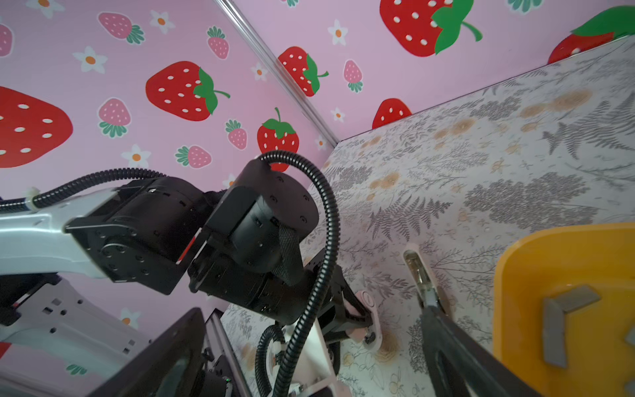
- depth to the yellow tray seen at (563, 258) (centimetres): 19.2
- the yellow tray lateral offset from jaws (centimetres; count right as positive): 21.8
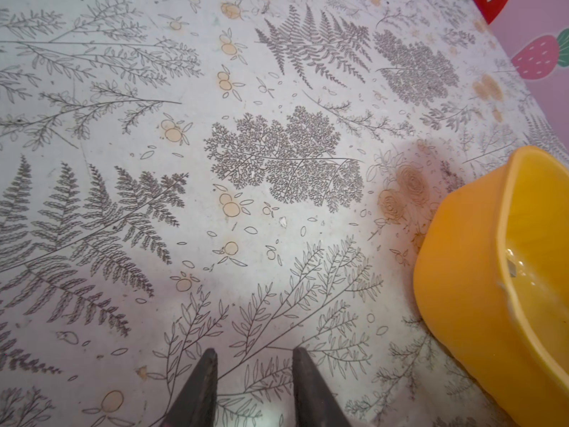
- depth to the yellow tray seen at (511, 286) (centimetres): 12.1
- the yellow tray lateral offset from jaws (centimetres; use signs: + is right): 12.9
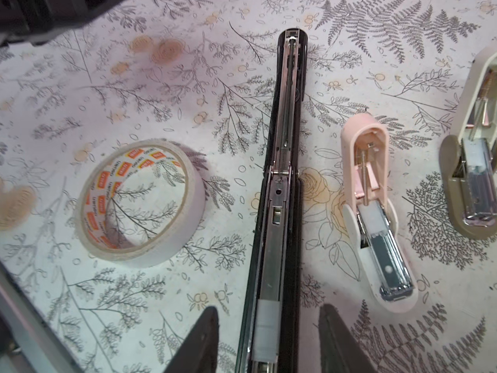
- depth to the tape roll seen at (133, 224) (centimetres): 21.2
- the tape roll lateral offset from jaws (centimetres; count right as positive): -10.6
